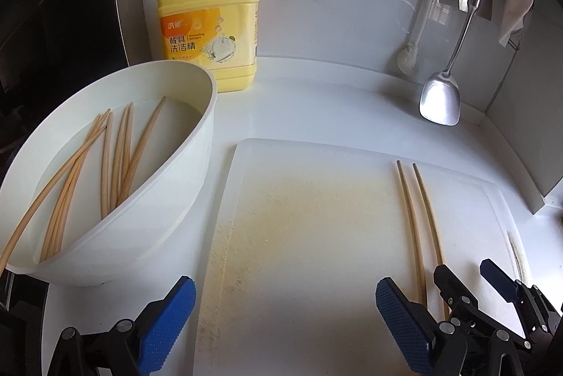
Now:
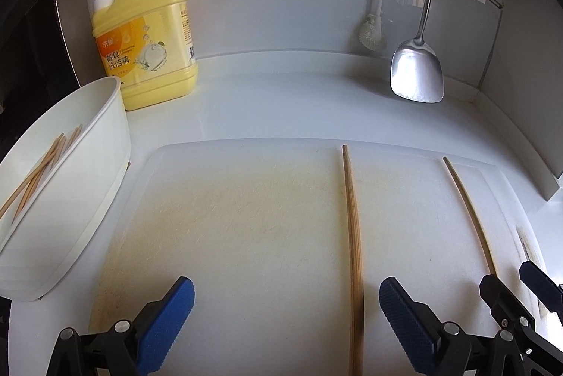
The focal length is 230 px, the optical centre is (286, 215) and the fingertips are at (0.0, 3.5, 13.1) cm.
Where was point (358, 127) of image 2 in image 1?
[394, 142]
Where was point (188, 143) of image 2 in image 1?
[272, 141]
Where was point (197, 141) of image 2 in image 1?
[277, 139]
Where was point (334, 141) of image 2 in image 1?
[388, 156]
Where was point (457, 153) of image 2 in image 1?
[467, 172]
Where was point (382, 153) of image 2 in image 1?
[420, 169]
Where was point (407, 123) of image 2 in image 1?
[431, 144]
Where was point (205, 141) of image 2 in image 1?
[285, 141]
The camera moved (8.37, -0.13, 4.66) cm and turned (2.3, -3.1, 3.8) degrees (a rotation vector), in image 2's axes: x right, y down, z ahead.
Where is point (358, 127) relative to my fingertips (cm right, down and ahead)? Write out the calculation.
Same point in image 1: (394, 142)
Lens distortion: too large to triangulate
Estimated depth: about 21.9 cm
Right of the camera: about 7.5 cm
Down from the camera: about -9.2 cm
From the fingertips = (right, down, depth) - fingertips = (7.5, -9.2, 21.9) - (0.0, 3.5, 13.1) = (7.5, -12.7, 8.8) cm
If I closed now, would that point be between the fingertips? no
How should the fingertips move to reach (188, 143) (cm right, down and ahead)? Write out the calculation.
Same point in image 1: (272, 141)
Lens distortion: too large to triangulate
Estimated depth: about 19.0 cm
Right of the camera: about -9.0 cm
Down from the camera: about -6.6 cm
From the fingertips = (right, down, depth) - fingertips = (-9.0, -6.6, 19.0) - (0.0, 3.5, 13.1) = (-9.0, -10.1, 5.9) cm
If I closed now, would that point be between the fingertips? no
